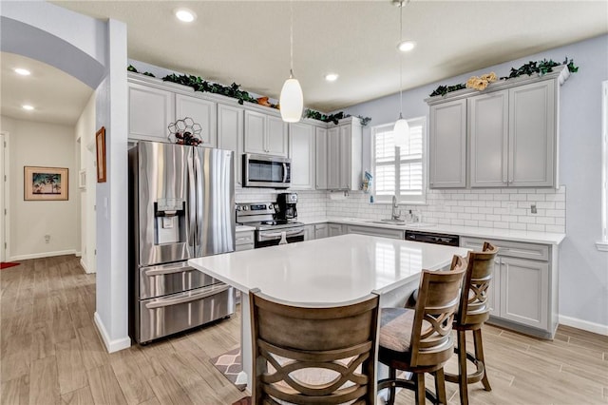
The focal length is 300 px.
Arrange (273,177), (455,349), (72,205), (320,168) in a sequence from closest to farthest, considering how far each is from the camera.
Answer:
(455,349) → (273,177) → (320,168) → (72,205)

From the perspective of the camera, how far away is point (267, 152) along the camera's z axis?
13.7ft

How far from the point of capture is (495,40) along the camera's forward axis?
2.89 m

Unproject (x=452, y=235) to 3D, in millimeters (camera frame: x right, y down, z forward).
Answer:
(1583, 349, 3232)

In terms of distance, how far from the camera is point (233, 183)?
128 inches

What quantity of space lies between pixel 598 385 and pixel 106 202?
4.02 metres

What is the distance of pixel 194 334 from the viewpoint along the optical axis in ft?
9.50

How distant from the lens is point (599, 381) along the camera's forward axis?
214 centimetres

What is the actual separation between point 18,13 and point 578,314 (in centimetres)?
537

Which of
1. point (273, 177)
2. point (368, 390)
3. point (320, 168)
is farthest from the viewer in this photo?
point (320, 168)

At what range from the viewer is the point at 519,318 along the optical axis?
2.84 m

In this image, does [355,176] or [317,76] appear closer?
[317,76]

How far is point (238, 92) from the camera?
3.77 meters

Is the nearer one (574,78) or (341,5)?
(341,5)

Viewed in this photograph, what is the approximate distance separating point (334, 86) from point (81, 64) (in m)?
2.82

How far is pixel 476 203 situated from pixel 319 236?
2109 mm

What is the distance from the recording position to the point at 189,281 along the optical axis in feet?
9.46

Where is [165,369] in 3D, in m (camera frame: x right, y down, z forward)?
(-1.05, 1.26, 2.30)

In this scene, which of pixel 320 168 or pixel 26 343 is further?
pixel 320 168

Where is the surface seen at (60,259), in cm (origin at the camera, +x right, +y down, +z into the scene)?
(-487, 113, 606)

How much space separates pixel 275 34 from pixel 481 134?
238 cm

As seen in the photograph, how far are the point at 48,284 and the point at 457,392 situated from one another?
5284mm

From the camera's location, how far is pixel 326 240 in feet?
8.52
